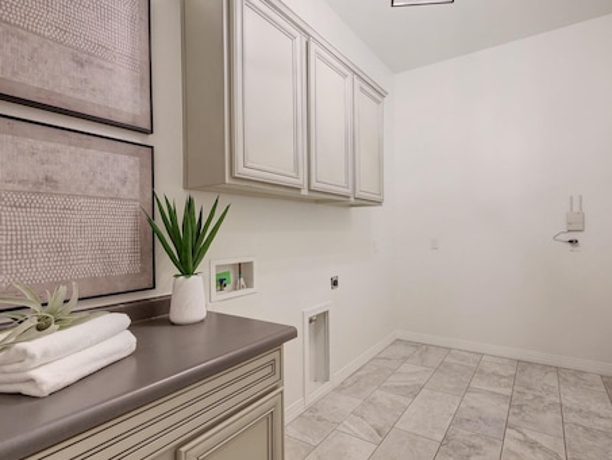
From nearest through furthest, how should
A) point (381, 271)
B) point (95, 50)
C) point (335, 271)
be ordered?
point (95, 50) < point (335, 271) < point (381, 271)

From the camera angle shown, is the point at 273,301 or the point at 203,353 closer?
the point at 203,353

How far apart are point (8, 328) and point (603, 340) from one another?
141 inches

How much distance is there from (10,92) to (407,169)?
3.03 metres

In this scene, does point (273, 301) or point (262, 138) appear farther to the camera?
point (273, 301)

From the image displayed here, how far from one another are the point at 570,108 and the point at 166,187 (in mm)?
3132

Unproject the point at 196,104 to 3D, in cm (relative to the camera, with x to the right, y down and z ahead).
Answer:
(-46, -55, 144)

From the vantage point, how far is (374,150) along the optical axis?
2.50 m

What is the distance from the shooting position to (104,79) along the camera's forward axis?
48.8 inches

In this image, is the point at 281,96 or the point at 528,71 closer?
the point at 281,96

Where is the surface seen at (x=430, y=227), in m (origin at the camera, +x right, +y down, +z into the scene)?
(1.33, -0.02, 3.17)

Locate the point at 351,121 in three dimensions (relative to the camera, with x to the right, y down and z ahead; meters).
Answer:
(0.34, -0.76, 2.18)

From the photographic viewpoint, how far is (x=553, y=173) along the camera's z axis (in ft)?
8.23

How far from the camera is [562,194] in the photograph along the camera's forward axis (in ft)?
8.08

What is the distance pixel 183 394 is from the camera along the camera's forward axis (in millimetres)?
820

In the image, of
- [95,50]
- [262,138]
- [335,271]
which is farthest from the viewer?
[335,271]

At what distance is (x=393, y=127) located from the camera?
339cm

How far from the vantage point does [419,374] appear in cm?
251

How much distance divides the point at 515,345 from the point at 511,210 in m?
1.25

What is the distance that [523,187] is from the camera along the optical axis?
2.64 metres

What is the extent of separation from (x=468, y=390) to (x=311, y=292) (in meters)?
1.39

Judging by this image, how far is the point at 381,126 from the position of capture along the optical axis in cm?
261

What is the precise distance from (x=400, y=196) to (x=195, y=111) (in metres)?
2.47
